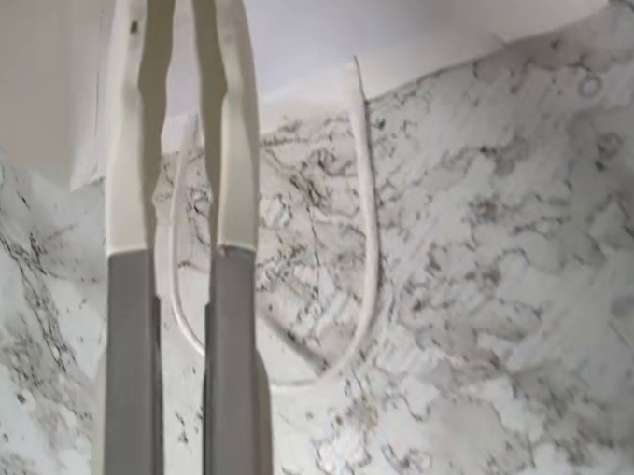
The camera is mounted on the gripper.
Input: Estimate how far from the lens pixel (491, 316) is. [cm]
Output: Its depth is about 18.8 cm.
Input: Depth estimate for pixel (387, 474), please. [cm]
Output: The depth is 19.2 cm.
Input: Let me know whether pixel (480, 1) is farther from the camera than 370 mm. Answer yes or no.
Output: no
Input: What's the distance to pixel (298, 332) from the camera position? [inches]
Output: 8.5 in.
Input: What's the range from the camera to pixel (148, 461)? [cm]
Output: Around 7.5 cm.
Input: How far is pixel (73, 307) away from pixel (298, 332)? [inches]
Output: 4.7 in
